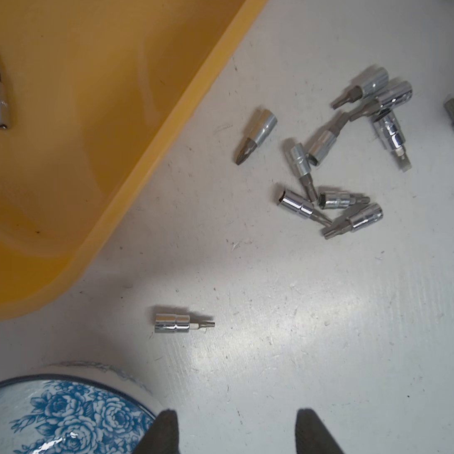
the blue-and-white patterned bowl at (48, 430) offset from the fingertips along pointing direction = 4.1 centimeters
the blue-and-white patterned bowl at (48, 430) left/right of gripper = Left
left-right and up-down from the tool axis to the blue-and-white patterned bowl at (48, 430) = 9.8 centimeters to the left; 7.9 centimeters down
